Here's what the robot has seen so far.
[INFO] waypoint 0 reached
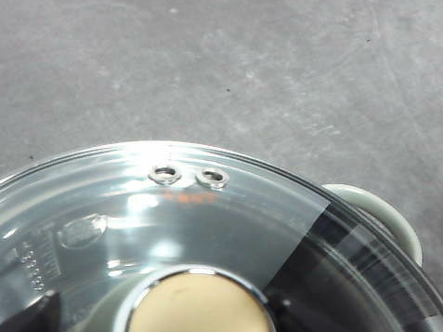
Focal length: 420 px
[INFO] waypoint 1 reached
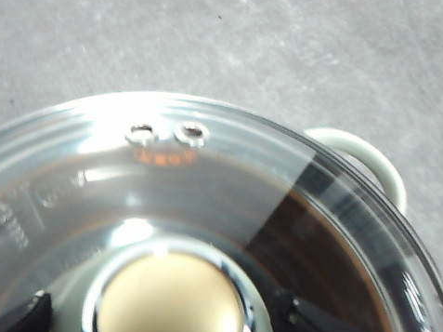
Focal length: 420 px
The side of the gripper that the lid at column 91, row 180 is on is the left.
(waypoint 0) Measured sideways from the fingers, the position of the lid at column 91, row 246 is 36 mm left.
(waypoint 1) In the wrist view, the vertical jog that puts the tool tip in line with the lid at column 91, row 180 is 18 mm up.
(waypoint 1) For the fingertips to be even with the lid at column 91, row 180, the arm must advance 83 mm.
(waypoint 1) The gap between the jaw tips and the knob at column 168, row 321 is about 21 mm.
